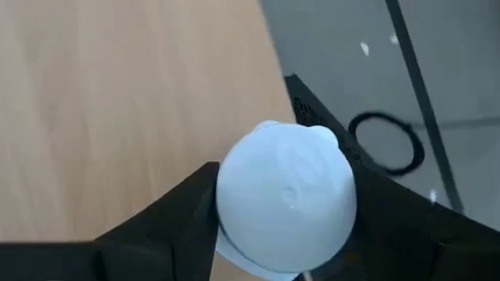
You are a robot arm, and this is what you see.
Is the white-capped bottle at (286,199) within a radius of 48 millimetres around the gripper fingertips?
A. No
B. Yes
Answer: B
